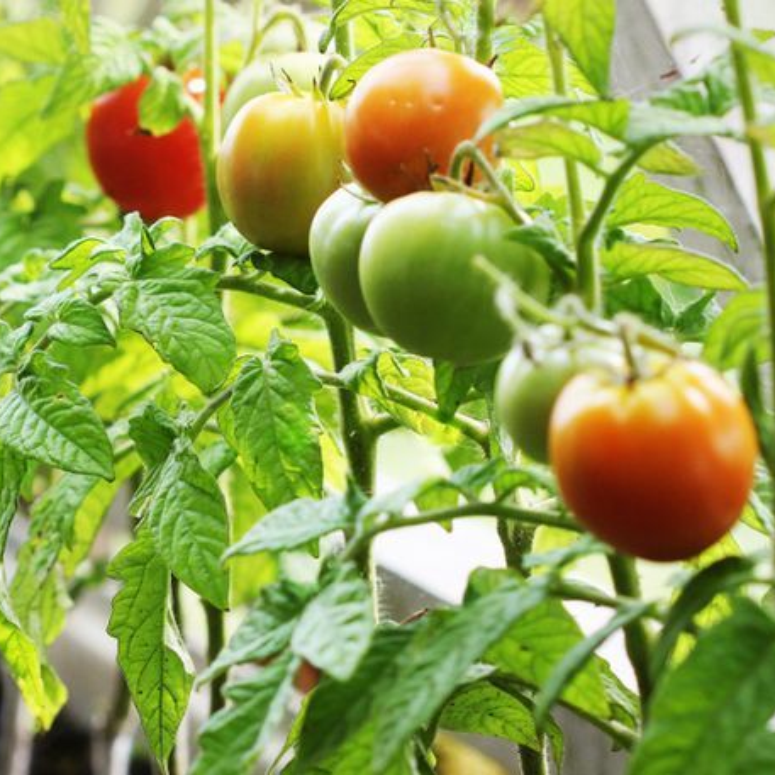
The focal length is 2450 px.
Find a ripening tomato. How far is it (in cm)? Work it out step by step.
Pixel: (655, 458)
Edges: (550, 431), (752, 482)
Size in the image = √((752 − 550)² + (482 − 431)²) = 208 px
True size ≈ 6.5 cm
Depth = focal length × true size / size in the image = 2450 × 6.5 / 208 = 76.6 cm
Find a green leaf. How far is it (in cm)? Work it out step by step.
Pixel: (150, 643)
Edges: (138, 533), (167, 758)
Size in the image = √((167 − 138)² + (758 − 533)²) = 227 px
True size ≈ 9.2 cm
Depth = focal length × true size / size in the image = 2450 × 9.2 / 227 = 99.3 cm
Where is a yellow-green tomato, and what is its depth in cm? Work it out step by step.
Pixel: (443, 275)
Edges: (377, 214), (511, 338)
Size in the image = √((511 − 377)² + (338 − 214)²) = 183 px
True size ≈ 6.3 cm
Depth = focal length × true size / size in the image = 2450 × 6.3 / 183 = 84.3 cm
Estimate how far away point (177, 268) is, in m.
0.978
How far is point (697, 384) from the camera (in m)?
0.767
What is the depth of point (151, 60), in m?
1.219
